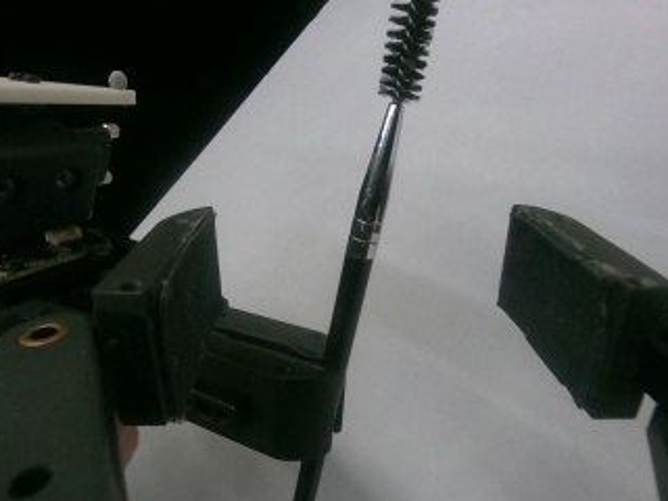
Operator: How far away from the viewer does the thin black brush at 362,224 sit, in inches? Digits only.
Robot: 3.6
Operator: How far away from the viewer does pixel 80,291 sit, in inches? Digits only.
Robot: 5.6
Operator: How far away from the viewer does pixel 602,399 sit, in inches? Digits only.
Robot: 2.9
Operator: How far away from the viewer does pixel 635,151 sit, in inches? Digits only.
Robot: 8.0
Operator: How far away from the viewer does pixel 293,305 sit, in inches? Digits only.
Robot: 10.6
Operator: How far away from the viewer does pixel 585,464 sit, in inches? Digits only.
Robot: 5.9
